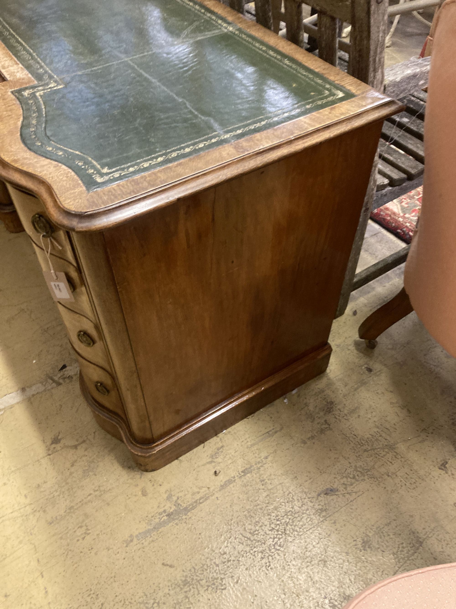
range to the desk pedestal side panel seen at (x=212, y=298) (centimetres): 143
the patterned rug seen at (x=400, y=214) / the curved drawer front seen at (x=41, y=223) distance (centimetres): 138
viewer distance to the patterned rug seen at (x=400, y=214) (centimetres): 229
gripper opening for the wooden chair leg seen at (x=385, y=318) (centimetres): 6
